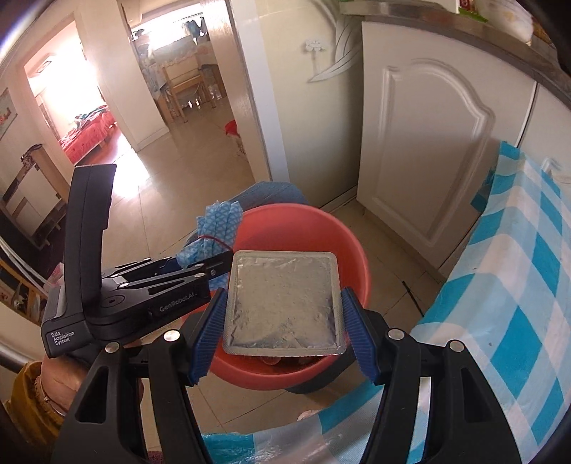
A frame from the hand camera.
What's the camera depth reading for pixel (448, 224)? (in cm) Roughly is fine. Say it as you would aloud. forty-seven centimetres
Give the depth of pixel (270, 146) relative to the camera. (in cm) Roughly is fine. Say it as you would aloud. fifty-one centimetres
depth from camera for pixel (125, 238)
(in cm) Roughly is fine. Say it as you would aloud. one hundred seven centimetres
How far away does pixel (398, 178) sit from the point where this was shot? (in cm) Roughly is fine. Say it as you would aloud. fifty-six centimetres
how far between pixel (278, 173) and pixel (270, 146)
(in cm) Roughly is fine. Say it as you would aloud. nine centimetres
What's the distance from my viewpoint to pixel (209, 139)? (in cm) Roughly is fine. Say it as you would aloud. one hundred fifty-five centimetres
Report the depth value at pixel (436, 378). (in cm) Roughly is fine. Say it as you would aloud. six centimetres
